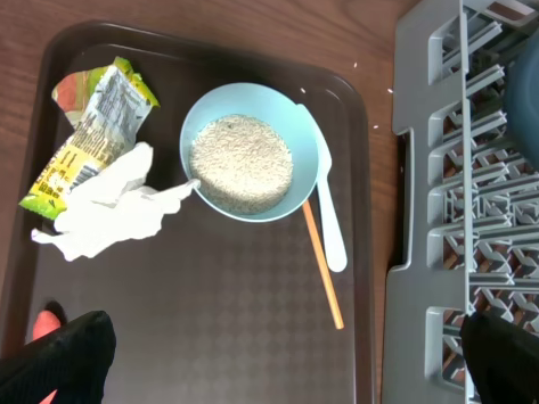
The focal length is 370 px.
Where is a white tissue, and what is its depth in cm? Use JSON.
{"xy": [114, 212], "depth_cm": 27.1}
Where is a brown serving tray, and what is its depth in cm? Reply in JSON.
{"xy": [209, 289], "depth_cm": 31.6}
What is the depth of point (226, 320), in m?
0.316
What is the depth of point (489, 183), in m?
0.436
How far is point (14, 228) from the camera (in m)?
0.274
